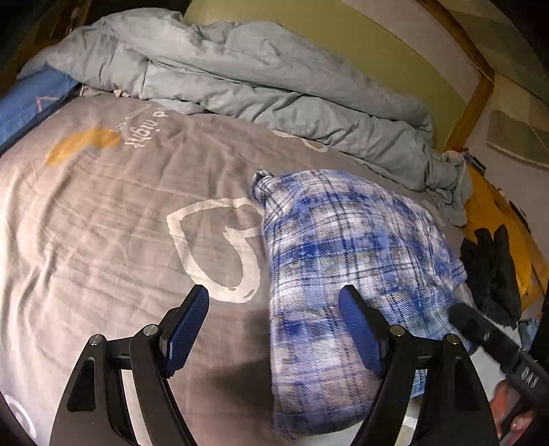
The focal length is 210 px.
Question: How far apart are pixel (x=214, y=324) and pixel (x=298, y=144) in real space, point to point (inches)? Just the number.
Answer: 15.5

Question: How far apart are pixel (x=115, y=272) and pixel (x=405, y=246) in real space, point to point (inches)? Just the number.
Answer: 8.7

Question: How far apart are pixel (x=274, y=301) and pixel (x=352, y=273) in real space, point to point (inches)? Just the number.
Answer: 2.0

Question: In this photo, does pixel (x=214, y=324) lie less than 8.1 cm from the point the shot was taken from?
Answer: no

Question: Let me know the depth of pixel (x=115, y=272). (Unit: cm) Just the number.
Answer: 12.7

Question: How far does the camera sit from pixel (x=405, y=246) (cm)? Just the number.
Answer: 13.7

